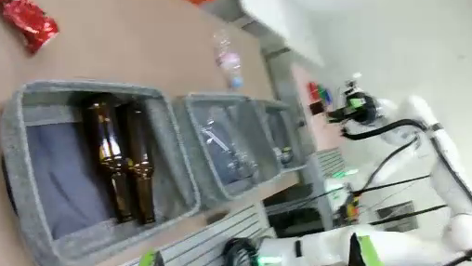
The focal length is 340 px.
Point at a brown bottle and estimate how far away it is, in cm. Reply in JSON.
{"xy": [135, 124], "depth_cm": 51.3}
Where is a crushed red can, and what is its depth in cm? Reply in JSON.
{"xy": [37, 27], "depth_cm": 38.9}
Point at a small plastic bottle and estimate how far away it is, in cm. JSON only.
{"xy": [228, 59], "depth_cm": 93.0}
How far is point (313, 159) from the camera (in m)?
2.192
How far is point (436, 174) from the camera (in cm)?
88.5
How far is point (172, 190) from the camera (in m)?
0.577
